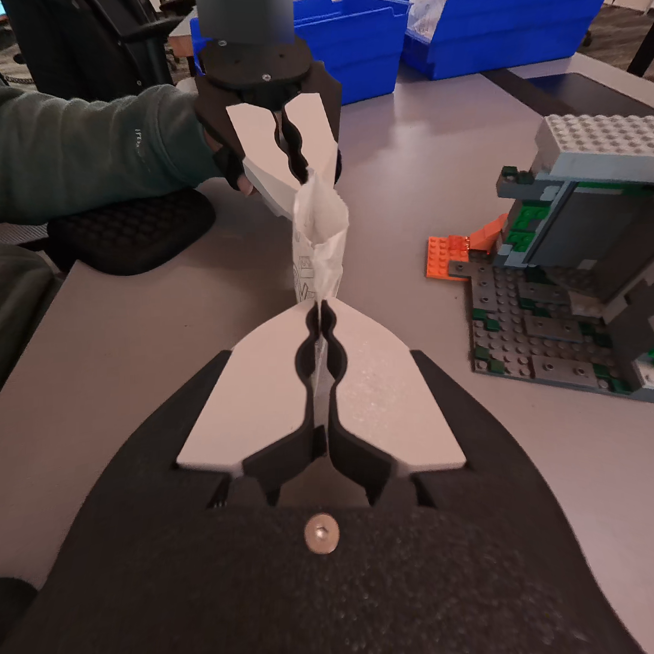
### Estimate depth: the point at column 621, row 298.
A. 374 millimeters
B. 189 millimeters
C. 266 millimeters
B

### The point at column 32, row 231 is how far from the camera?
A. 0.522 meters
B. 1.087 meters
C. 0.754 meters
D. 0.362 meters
D

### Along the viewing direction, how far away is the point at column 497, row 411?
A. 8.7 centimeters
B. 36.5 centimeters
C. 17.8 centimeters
C

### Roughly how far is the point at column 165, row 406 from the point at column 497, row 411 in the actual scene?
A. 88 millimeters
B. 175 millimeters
B

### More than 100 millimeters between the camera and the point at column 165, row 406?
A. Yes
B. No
B

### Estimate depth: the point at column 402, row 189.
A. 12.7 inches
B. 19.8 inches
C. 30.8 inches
A

